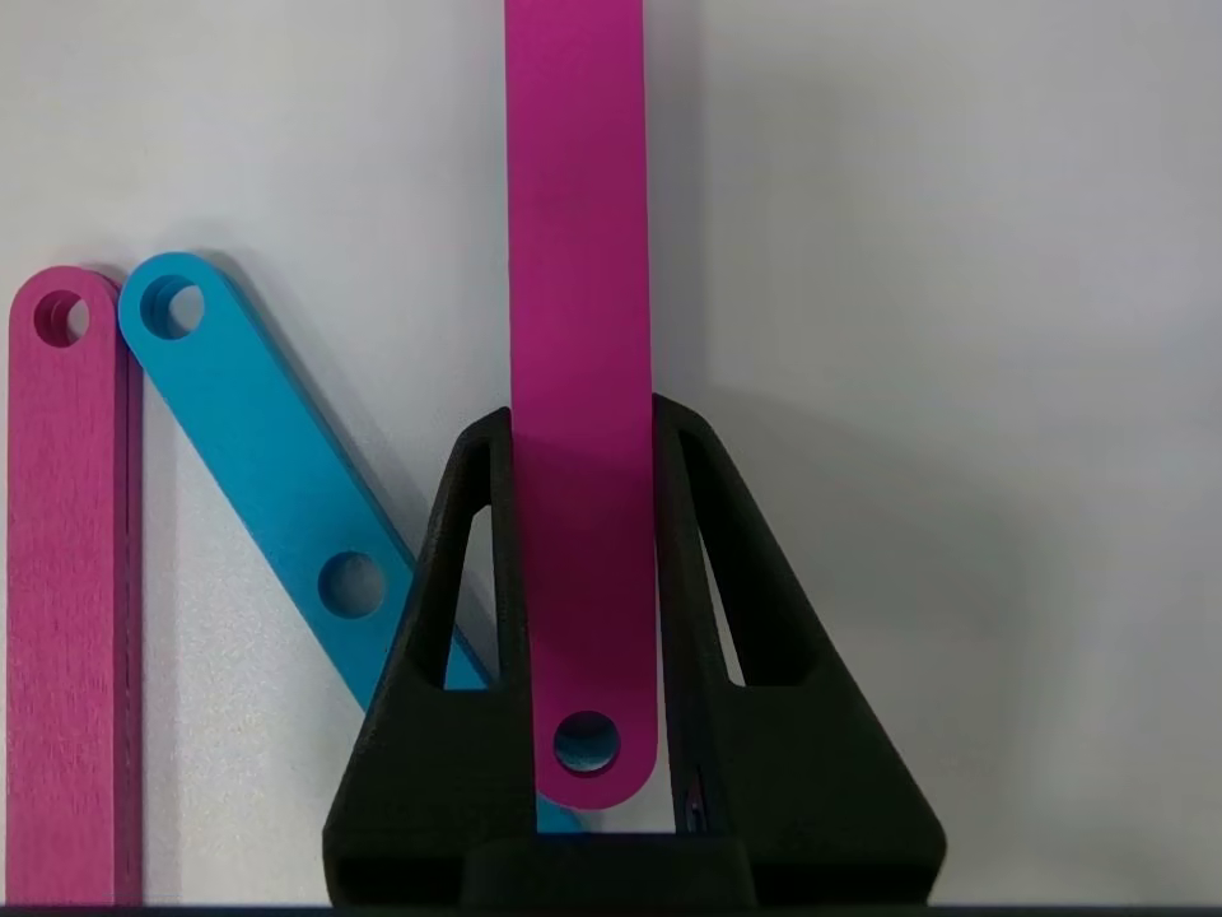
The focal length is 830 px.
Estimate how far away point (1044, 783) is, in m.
0.119
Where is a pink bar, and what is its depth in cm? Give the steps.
Position in the image: (574, 40)
Edges: (512, 405), (650, 402)
Apparent span = √((650 - 512)² + (405 - 402)²) = 138 px
True span ≈ 1.9 cm
Depth = focal length · true span / apparent span = 830 · 1.9 / 138 = 11.4 cm
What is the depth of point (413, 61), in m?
0.130
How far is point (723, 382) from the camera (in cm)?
12.5
